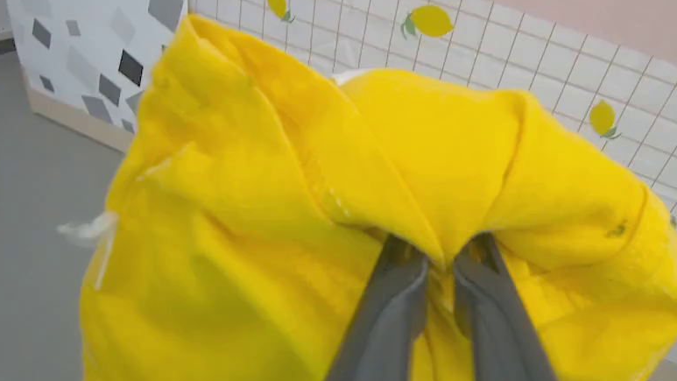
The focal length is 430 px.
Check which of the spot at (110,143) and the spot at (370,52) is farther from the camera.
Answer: spot at (110,143)
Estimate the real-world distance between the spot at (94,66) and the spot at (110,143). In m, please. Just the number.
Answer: 0.201
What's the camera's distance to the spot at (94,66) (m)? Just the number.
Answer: 1.047
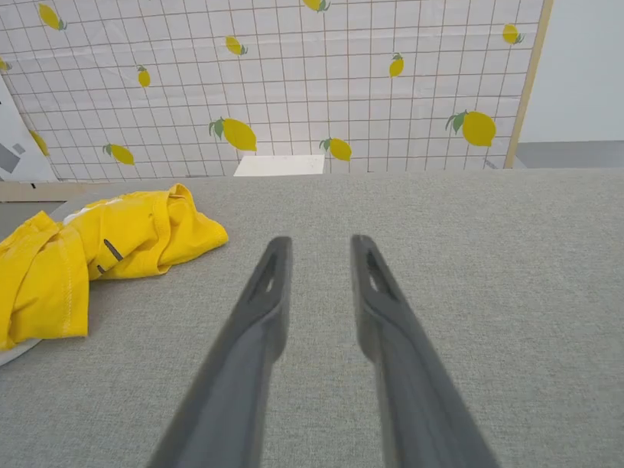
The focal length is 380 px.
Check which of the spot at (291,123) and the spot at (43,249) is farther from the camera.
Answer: spot at (291,123)
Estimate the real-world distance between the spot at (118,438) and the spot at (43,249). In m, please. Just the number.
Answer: 0.145
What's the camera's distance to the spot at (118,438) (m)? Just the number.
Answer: 0.212
